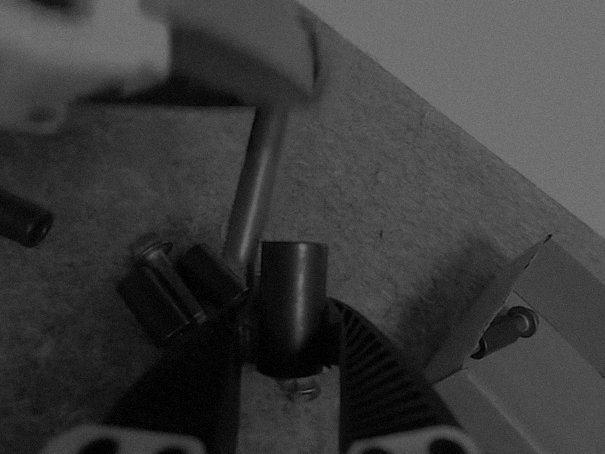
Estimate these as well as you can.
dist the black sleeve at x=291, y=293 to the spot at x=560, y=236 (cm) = 34.5
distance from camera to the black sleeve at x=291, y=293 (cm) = 11.6
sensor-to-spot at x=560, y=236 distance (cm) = 37.8
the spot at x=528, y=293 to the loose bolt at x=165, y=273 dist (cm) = 23.9
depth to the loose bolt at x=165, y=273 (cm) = 19.1
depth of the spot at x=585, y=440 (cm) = 24.4
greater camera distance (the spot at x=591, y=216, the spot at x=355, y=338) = spot at x=591, y=216
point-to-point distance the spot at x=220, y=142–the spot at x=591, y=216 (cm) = 35.7
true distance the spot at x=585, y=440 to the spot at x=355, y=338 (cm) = 22.2
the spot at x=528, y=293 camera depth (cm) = 29.4
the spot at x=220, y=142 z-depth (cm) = 27.3
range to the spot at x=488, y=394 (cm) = 17.2
